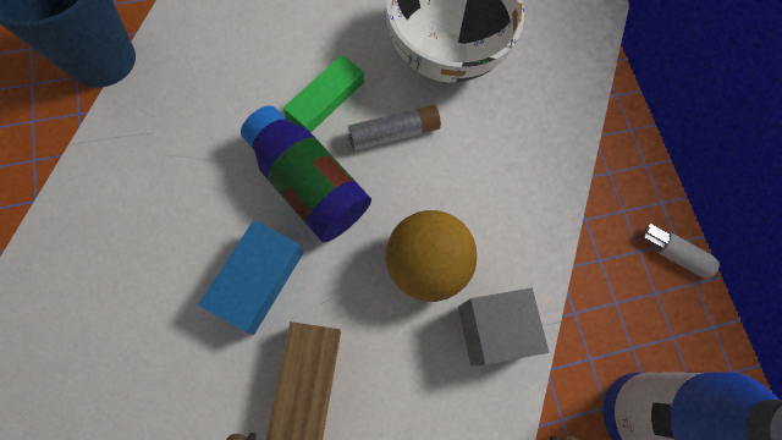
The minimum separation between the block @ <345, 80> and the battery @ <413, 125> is 2.0 cm.
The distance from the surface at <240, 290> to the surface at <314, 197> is 7.2 cm.
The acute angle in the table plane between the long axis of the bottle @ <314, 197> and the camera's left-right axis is 48 degrees.
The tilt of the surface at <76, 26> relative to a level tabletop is 82 degrees.
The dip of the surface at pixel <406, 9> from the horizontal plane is 59 degrees.
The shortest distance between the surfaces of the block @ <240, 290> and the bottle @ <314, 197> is 1.2 cm.
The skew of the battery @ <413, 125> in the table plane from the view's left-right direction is 17 degrees.
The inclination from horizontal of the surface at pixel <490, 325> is 0 degrees.
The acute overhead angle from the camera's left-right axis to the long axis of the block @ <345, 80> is 49 degrees.
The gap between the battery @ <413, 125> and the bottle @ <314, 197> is 2.0 cm.
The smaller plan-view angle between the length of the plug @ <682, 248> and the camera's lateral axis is 31 degrees.
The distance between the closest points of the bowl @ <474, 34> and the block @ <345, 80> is 2.8 cm.
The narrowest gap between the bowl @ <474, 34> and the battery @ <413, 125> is 1.7 cm.
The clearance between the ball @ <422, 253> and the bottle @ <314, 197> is 2.5 cm.
